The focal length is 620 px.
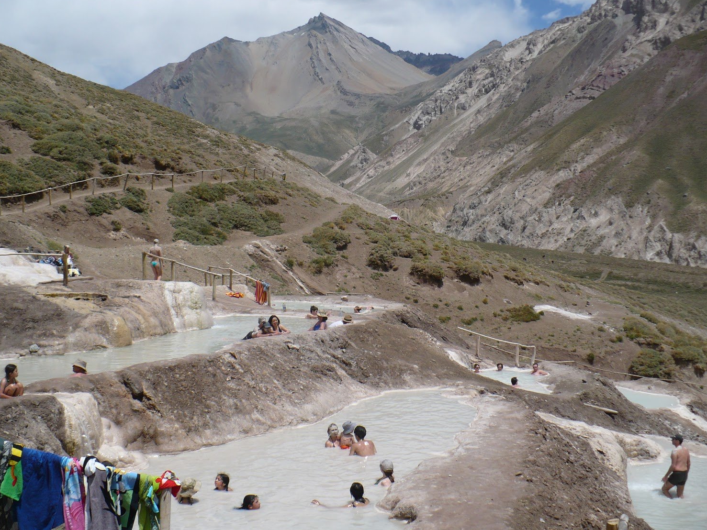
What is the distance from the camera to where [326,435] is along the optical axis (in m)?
12.9

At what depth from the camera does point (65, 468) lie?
21.5ft

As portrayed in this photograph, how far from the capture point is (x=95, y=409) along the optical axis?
10117mm

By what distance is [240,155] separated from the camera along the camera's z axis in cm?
6196

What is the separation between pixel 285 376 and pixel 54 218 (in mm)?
24760

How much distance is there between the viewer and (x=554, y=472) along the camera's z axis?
10.4 meters

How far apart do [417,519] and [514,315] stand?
99.6 ft

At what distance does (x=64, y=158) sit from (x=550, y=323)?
32.8m

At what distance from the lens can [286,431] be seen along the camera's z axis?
1315 cm

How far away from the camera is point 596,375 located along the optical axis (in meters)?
22.4

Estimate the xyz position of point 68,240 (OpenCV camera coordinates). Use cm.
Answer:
(-1464, -127, 3203)

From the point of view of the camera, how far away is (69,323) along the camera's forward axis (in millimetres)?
15020

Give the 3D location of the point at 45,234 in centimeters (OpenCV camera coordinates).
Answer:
(-1558, -154, 3154)

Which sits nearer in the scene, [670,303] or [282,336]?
[282,336]

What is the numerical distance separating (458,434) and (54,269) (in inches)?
549

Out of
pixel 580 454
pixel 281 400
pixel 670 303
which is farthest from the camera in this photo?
pixel 670 303

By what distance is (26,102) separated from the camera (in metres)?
46.6

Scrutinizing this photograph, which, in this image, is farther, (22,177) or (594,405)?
(22,177)

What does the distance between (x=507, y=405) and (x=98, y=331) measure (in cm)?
1009

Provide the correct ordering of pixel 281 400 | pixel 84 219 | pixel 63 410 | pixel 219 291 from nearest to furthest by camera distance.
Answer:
pixel 63 410
pixel 281 400
pixel 219 291
pixel 84 219

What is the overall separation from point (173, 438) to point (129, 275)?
1772cm

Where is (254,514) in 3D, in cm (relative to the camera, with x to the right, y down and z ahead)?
(-145, 365, 909)
